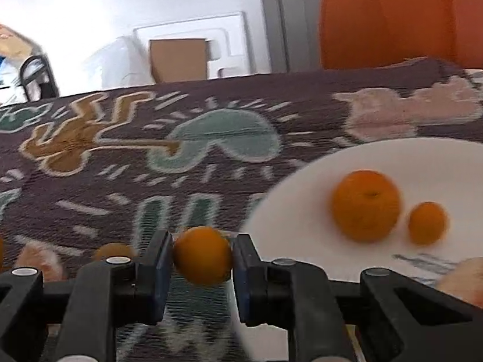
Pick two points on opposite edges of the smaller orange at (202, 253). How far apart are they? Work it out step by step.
Physical span ≈ 1.8 cm
Endpoints: (202, 226), (202, 286)
Span in pixels = 286 − 226 = 60 px
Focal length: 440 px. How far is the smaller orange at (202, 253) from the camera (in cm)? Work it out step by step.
Depth = focal length × physical span ÷ span in pixels = 440 × 1.8 ÷ 60 = 13.2 cm
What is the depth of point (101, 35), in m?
1.83
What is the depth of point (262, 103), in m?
0.43
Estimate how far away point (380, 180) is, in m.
0.23
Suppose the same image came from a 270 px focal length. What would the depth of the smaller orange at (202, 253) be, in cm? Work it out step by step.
Depth = focal length × physical span ÷ span in pixels = 270 × 1.8 ÷ 60 = 8.1 cm
